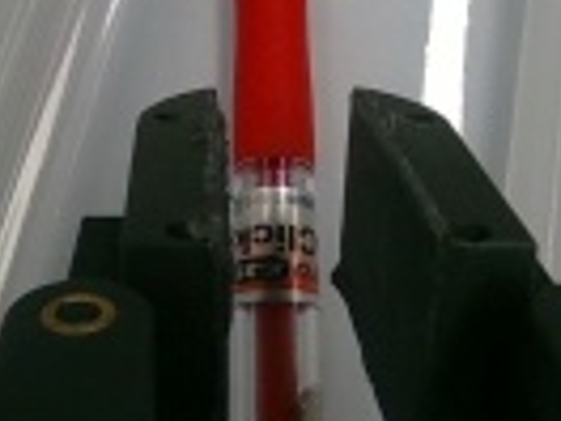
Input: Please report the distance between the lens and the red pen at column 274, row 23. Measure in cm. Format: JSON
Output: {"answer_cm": 12.0}
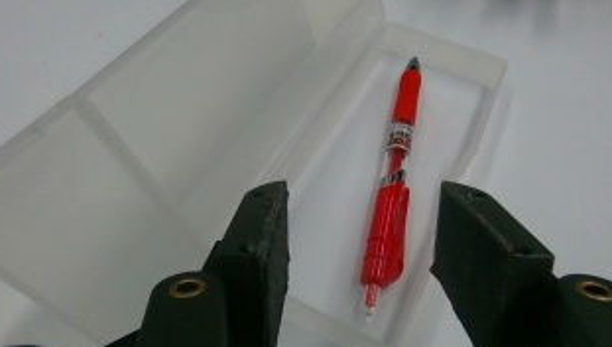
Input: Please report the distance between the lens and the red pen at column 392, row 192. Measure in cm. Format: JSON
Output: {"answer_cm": 18.6}
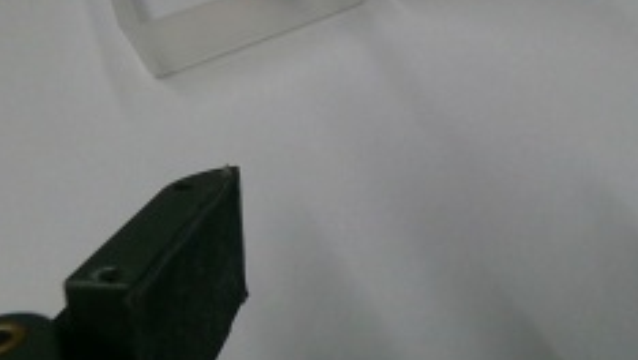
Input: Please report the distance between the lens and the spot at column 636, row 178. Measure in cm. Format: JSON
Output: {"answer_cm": 13.7}
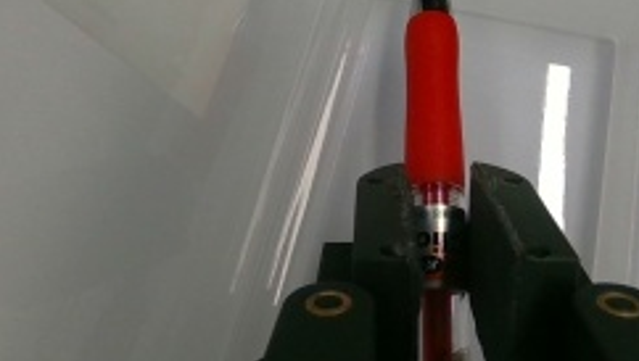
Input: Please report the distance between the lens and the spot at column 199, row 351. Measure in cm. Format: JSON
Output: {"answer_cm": 13.0}
